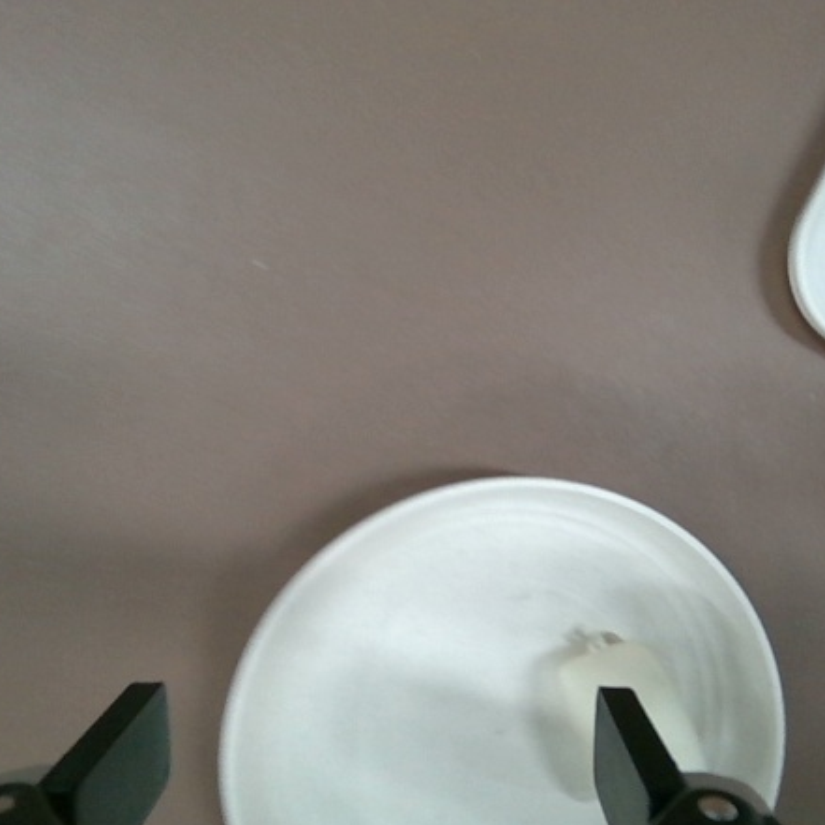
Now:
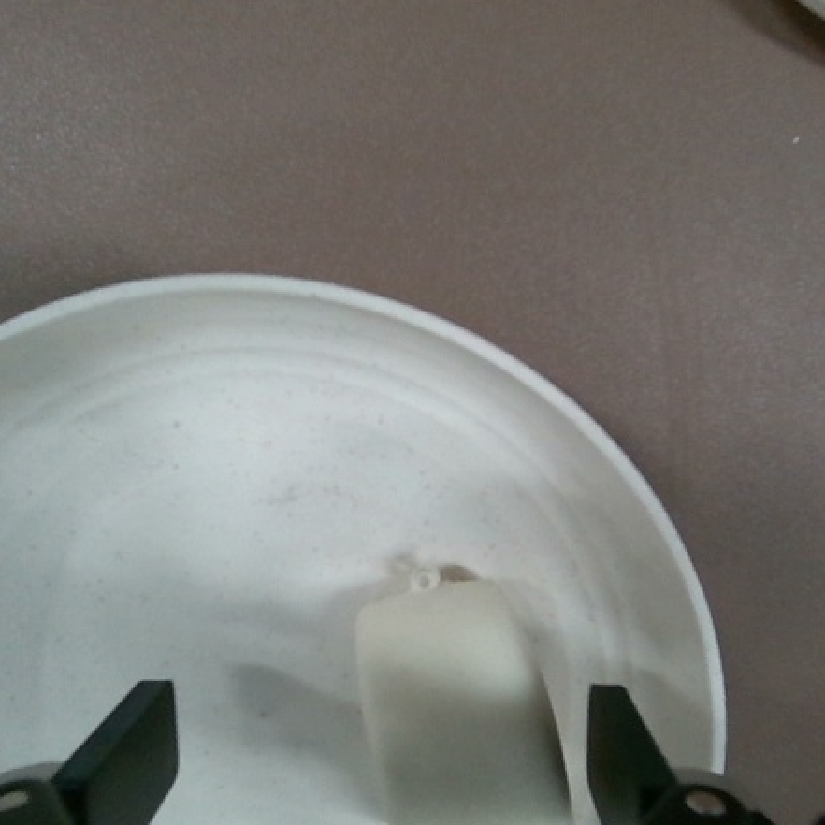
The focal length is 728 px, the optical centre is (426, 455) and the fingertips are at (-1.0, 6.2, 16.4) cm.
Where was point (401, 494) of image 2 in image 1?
[589, 595]
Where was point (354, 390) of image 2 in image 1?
[567, 534]
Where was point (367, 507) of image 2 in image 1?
[568, 602]
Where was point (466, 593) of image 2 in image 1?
[622, 653]
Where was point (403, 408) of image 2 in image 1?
[595, 544]
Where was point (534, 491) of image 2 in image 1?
[668, 593]
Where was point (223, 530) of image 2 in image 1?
[483, 616]
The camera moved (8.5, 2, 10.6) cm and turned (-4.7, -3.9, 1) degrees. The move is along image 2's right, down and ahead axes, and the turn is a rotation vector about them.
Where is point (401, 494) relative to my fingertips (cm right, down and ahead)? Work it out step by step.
Match in image 1: (589, 595)
Lens distortion: small
With the camera's turn undone = (589, 595) rotated by (4.7, 3.9, -1) degrees = (642, 533)
Shift in x = 642 - 401 = 241 px
Pixels from centre = 642 - 426 = 216 px
Depth = (focal length × move right - pixels from centre × move ahead) / shift = (728 × 8.5 - 216 × 10.6) / 241 = (6188 - 2289.6) / 241 = 3898.4 / 241 = 16.2 cm
Right of the camera = (x - centre x) × depth / focal length = (401 - 426) × 16.2 / 728 = -0.6 cm
Down from the camera = (y - centre y) × depth / focal length = (494 - 455) × 16.2 / 728 = 0.9 cm
From the fingertips = (right, down, depth) - fingertips = (-0.6, 0.9, 16.2) - (-1.0, 6.2, 16.4) = (0.4, -5.3, -0.2) cm
Would closing now pinch that exact spot? no
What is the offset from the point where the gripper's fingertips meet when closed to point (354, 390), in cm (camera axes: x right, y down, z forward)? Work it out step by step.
Match in image 1: (567, 534)
Lens distortion: small
With the camera's turn undone = (567, 534) rotated by (4.7, 3.9, -1) degrees = (619, 472)
Shift in x = 619 - 354 = 265 px
Pixels from centre = 619 - 426 = 193 px
Depth = (focal length × move right - pixels from centre × move ahead) / shift = (728 × 8.5 - 193 × 10.6) / 265 = (6188 - 2045.8) / 265 = 4142.2 / 265 = 15.6 cm
Right of the camera = (x - centre x) × depth / focal length = (354 - 426) × 15.6 / 728 = -1.5 cm
Down from the camera = (y - centre y) × depth / focal length = (390 - 455) × 15.6 / 728 = -1.4 cm
From the fingertips = (right, down, depth) - fingertips = (-1.5, -1.4, 15.6) - (-1.0, 6.2, 16.4) = (-0.5, -7.6, -0.8) cm
Would closing now pinch that exact spot? no
